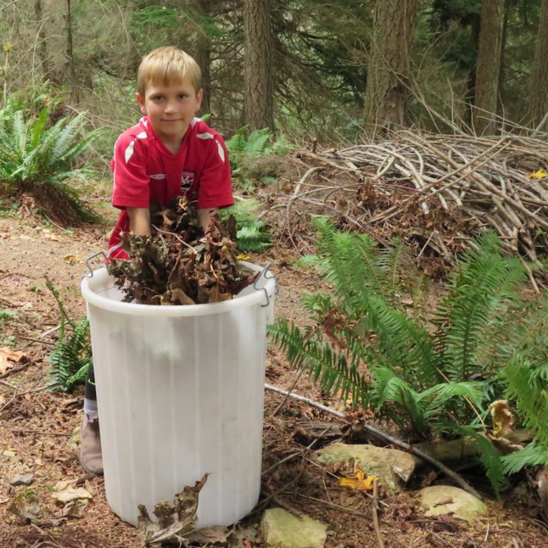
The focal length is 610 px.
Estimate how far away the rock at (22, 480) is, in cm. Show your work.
Opposite edges: (10, 480), (33, 478)
Actual size ≈ 8.8 cm
Size in pixels = √((33 − 10)² + (480 − 478)²) = 23 px
Distance from the camera = focal length × actual size / size in pixels = 610 × 8.8 / 23 = 233.4 cm
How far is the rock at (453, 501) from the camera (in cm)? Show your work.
Opposite edges: (418, 499), (486, 507)
Actual size ≈ 24.2 cm
Size in pixels = √((486 − 418)² + (507 − 499)²) = 68 px
Distance from the camera = focal length × actual size / size in pixels = 610 × 24.2 / 68 = 217.1 cm
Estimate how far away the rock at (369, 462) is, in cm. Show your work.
Opposite edges: (317, 450), (404, 485)
Actual size ≈ 36.4 cm
Size in pixels = √((404 − 317)² + (485 − 450)²) = 94 px
Distance from the camera = focal length × actual size / size in pixels = 610 × 36.4 / 94 = 236.2 cm
